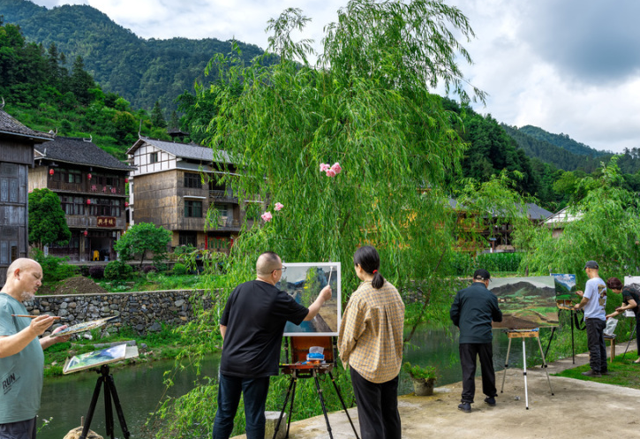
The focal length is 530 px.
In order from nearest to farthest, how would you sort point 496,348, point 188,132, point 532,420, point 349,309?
point 349,309 → point 532,420 → point 496,348 → point 188,132

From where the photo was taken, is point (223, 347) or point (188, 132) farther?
point (188, 132)

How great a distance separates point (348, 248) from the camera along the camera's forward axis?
592cm

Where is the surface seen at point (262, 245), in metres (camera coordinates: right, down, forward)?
(-0.65, 0.29, 6.11)

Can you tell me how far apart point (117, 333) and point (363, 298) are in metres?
16.2

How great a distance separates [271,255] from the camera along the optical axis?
382 centimetres

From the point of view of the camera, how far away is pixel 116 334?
1777 cm

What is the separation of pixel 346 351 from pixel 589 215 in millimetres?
9186

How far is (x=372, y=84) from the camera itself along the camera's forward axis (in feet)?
20.8

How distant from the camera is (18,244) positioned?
65.6 feet

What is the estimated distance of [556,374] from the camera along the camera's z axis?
7.01 metres

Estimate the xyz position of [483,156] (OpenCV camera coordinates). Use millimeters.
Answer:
(13692, -5259, 43547)

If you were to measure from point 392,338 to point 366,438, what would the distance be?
66 cm

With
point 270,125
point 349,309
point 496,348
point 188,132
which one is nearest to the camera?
point 349,309

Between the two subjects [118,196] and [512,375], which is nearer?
[512,375]

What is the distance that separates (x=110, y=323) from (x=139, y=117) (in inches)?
1470

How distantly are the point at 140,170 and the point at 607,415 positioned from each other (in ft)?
105

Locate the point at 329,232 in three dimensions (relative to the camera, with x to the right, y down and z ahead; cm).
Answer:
(11, 14, 581)

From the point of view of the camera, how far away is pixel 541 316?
684cm

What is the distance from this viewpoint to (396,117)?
631 centimetres

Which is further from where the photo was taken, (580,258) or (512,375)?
(580,258)

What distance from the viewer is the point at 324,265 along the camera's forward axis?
4.97 meters

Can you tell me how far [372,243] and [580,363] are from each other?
431 centimetres
